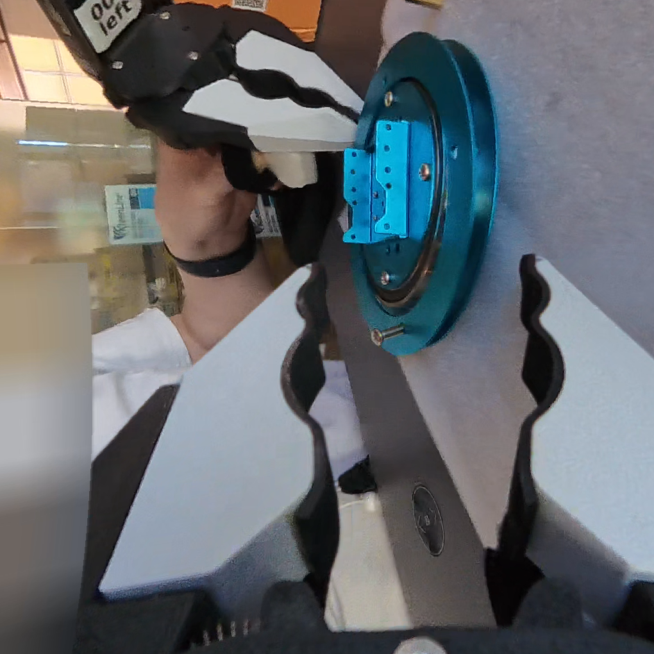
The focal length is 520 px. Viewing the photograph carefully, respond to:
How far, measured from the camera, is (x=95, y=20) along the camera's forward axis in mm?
284

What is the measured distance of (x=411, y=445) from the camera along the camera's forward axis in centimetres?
26.9

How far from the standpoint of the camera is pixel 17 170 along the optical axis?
9.824 feet

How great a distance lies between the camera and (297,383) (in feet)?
0.33

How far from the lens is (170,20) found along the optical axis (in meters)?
0.30

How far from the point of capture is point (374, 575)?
32.5 cm

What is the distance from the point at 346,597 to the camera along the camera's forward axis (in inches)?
12.85

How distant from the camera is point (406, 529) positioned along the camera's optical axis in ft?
0.94

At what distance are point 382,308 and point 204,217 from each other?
182 millimetres

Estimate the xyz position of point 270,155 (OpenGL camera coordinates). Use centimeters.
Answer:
(-2.6, 9.2, -28.9)

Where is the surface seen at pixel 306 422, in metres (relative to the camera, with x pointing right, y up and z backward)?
(-0.002, -0.016, -0.086)

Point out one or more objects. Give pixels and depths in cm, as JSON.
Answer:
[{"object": "small screw", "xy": [387, 333], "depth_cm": 21.1}, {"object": "disc", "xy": [470, 176], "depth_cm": 15.4}]

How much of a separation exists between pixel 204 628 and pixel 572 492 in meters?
0.05
